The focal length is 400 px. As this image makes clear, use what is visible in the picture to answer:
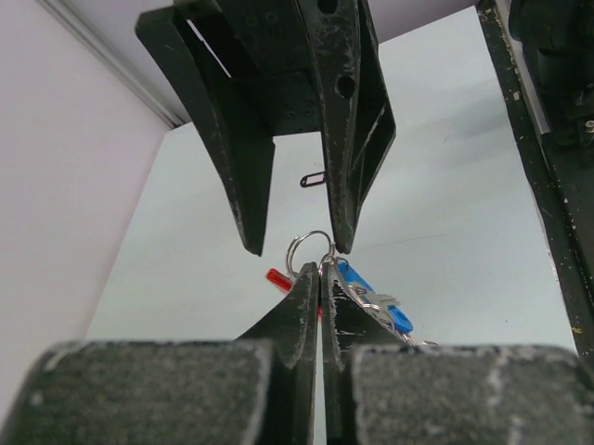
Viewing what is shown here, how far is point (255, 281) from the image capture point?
55.8 centimetres

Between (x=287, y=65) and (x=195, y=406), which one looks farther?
(x=287, y=65)

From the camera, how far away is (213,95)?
0.618ft

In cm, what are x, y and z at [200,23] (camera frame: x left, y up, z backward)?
(4.3, 8.9, -18.1)

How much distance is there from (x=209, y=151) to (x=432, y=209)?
0.34 meters

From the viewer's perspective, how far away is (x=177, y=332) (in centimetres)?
58.1

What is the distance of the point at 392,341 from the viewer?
0.08 metres

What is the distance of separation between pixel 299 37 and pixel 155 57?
6.4cm

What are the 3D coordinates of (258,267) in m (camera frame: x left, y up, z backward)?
(0.053, -0.063, -0.568)

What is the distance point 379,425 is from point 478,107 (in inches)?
22.53

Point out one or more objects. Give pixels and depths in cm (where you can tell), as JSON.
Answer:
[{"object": "small black oval tag", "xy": [312, 179], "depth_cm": 61.0}, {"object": "blue tag", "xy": [401, 320]}, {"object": "keyring", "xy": [306, 247]}]

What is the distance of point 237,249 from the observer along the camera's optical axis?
61.2cm

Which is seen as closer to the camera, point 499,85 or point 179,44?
point 179,44

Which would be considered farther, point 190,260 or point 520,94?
point 190,260

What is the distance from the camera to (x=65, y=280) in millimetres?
686

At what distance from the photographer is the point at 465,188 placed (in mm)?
465

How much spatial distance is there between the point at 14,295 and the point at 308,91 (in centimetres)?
61.9

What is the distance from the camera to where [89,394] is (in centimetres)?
3.3
